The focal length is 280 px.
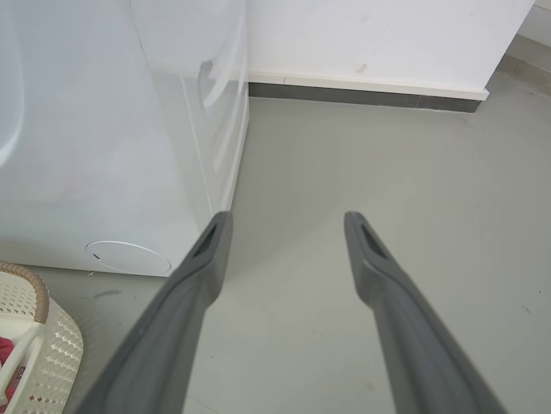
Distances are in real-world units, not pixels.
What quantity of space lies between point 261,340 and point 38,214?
33.8 cm

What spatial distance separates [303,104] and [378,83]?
0.218m

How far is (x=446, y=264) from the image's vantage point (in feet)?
1.696

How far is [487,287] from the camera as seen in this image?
1.605ft

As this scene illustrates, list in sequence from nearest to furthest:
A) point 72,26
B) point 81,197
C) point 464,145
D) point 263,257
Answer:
1. point 72,26
2. point 81,197
3. point 263,257
4. point 464,145

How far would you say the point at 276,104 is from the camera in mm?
838

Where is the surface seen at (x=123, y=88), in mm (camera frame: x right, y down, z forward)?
(-106, -82, 196)

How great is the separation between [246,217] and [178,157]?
0.327 metres

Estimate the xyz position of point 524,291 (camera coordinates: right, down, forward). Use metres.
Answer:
(0.447, 0.152, 0.485)

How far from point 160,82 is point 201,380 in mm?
387

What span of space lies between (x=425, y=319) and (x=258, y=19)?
79.6 cm

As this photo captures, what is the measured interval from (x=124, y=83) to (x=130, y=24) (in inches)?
1.56

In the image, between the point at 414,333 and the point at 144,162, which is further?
the point at 144,162

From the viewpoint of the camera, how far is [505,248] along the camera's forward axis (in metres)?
0.541

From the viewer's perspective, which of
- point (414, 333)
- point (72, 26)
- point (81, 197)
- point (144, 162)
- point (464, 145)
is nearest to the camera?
point (414, 333)

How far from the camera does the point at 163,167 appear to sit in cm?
25.7

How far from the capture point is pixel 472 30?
2.145ft

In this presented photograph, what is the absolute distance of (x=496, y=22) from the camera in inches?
24.99

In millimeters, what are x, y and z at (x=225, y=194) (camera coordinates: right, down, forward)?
(-92, -23, 515)

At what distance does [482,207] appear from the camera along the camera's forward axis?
0.604 m

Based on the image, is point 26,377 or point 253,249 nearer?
point 26,377

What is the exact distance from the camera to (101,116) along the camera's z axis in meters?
0.215

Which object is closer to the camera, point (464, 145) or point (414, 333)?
point (414, 333)
